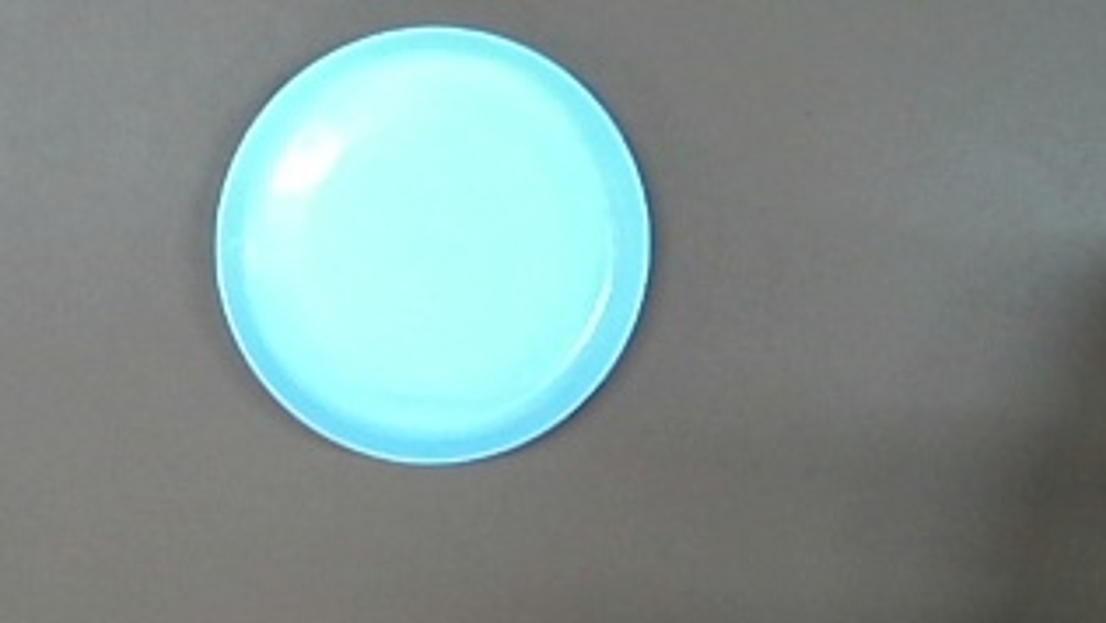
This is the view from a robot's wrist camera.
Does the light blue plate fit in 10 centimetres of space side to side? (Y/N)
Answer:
N
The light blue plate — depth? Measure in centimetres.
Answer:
59.0 centimetres
